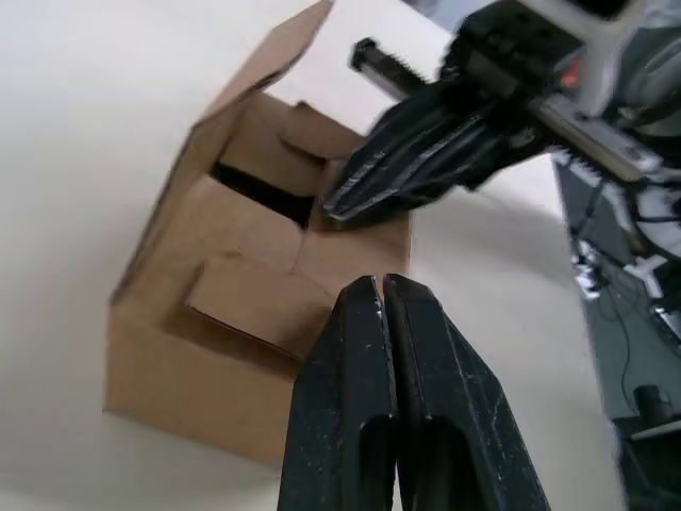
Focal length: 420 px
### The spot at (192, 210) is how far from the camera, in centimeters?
10.3 centimeters

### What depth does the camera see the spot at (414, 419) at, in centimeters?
5.8 centimeters

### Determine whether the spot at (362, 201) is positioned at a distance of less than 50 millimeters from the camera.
nope

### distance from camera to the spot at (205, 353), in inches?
3.6 inches

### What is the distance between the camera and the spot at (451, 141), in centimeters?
13.4 centimeters

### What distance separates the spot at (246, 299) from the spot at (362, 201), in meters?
0.046 meters

